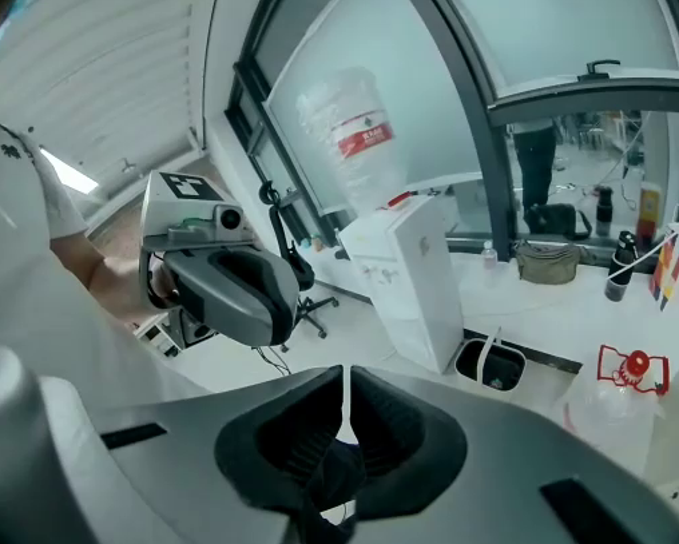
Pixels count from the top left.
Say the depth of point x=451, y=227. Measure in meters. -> 1.20 meters
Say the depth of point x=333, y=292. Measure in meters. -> 2.14 meters
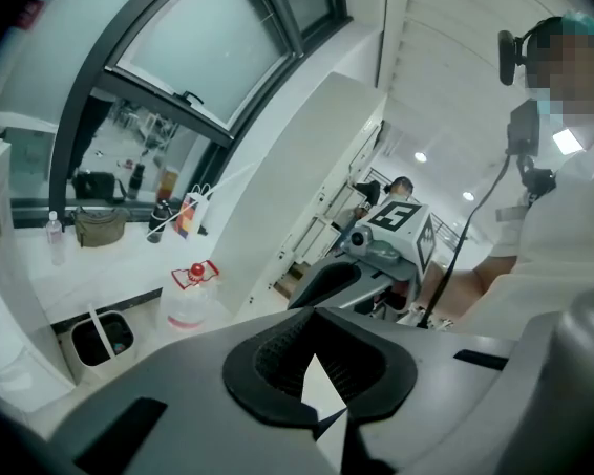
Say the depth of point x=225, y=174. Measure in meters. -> 1.04 meters
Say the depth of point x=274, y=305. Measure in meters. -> 1.49 meters
